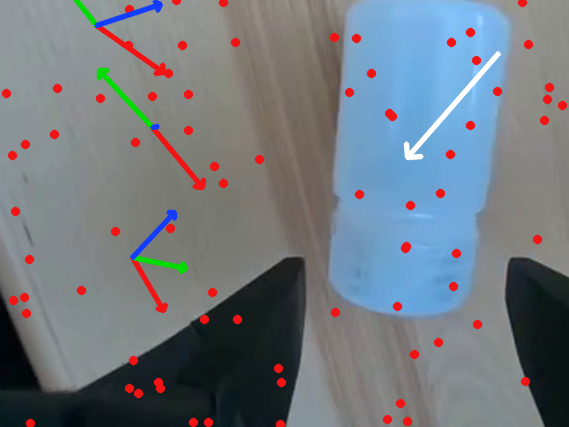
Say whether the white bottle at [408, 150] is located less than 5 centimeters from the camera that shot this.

no

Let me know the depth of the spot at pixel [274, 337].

roughly 7.9 centimeters

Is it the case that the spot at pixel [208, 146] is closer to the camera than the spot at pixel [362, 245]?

no

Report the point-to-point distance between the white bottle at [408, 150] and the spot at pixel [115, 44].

roughly 7.3 centimeters

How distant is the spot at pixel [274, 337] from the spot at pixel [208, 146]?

roughly 6.4 centimeters

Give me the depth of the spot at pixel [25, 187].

roughly 13.5 centimeters

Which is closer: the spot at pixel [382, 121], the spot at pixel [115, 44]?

the spot at pixel [382, 121]

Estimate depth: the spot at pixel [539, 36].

roughly 12.0 centimeters

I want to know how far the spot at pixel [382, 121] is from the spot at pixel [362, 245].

roughly 2.5 centimeters

